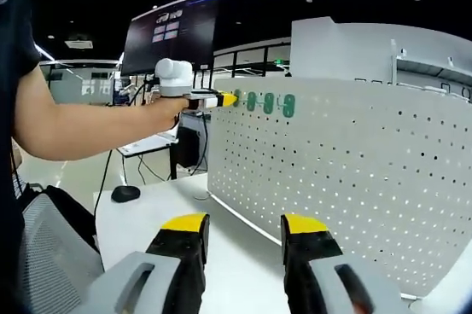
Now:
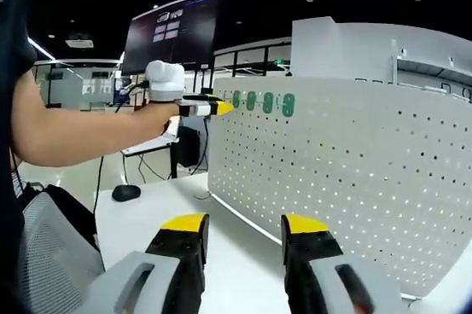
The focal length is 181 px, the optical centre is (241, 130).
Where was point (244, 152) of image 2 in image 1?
[244, 152]
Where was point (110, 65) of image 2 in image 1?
[109, 65]
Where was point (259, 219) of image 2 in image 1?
[259, 220]
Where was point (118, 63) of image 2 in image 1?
[117, 64]
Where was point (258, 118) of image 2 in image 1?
[258, 118]
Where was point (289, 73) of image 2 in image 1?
[289, 74]
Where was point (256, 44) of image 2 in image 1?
[255, 45]
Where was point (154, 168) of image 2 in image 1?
[154, 169]
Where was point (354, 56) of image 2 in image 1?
[354, 57]
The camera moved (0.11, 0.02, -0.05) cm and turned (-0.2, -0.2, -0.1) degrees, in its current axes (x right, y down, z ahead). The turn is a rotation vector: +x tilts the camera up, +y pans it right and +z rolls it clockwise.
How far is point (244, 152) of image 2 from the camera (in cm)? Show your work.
Same point in image 1: (244, 152)
Lens distortion: small
Without the rotation = (244, 152) rotated by (0.2, 0.2, 0.1) degrees = (245, 151)
Shift in x = 245 - 244 = 1 px, too small to triangulate
Depth by eye ≈ 43.9 cm
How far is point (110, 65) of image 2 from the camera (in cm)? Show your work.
Same point in image 1: (109, 65)
Lens distortion: too large to triangulate
Depth by eye ≈ 490.7 cm
